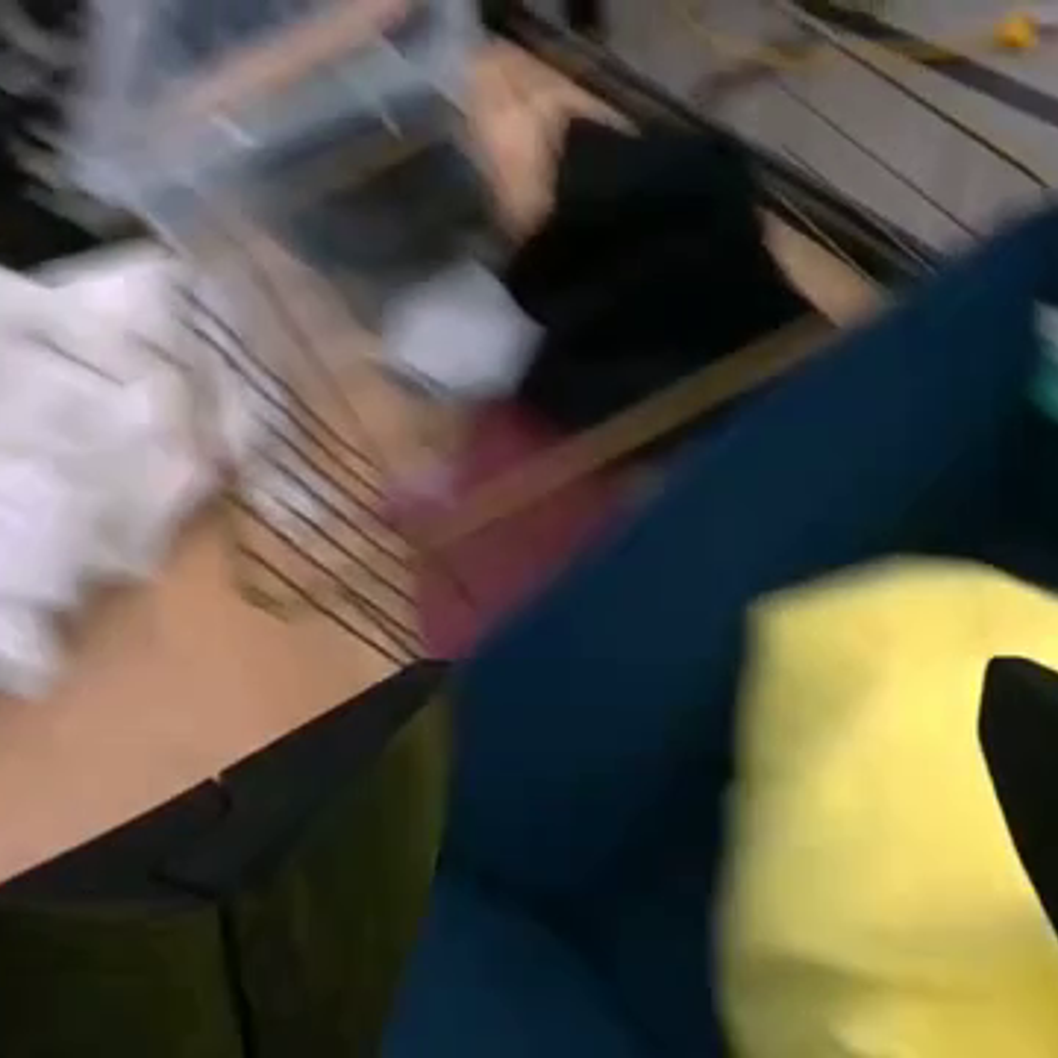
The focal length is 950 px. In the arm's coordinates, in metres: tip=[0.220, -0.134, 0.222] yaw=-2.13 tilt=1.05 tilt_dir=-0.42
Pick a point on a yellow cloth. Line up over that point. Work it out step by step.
Yellow cloth: at (862, 927)
Spot straight below the gripper: (820, 999)
Gap right in the picture ≈ 0.013 m
Gap up in the picture ≈ 0.012 m
Picture right, in the arm's axes = (cos(yaw), sin(yaw)) = (cos(-2.13), sin(-2.13)) = (-0.531, -0.848)
Picture up, in the arm's axes = (-sin(yaw), cos(yaw)) = (0.848, -0.531)
Move = gap right × picture right + gap up × picture up = 0.013 × (-0.531, -0.848) + 0.012 × (0.848, -0.531) = (0.003, -0.017) m
Goal = tip + move = (0.220, -0.134) + (0.003, -0.017) = (0.223, -0.151) m
Distance to move = √(0.003² + (-0.017)²) = 0.017 m
Lined up to begin with (within 0.02 m)? 0.017 < 0.02, so yes
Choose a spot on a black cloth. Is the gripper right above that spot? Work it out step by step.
Black cloth: at (648, 277)
Spot straight below the gripper: (820, 999)
Gap right in the picture ≈ -0.025 m
Gap up in the picture ≈ 0.218 m
Picture right, in the arm's axes = (cos(yaw), sin(yaw)) = (cos(-2.13), sin(-2.13)) = (-0.531, -0.848)
Picture up, in the arm's axes = (-sin(yaw), cos(yaw)) = (0.848, -0.531)
Move = gap right × picture right + gap up × picture up = -0.025 × (-0.531, -0.848) + 0.218 × (0.848, -0.531) = (0.198, -0.095) m
Goal = tip + move = (0.220, -0.134) + (0.198, -0.095) = (0.418, -0.229) m
Distance to move = √(0.198² + (-0.095)²) = 0.220 m
Lined up (within 0.02 m)? 0.220 ≥ 0.02, so no
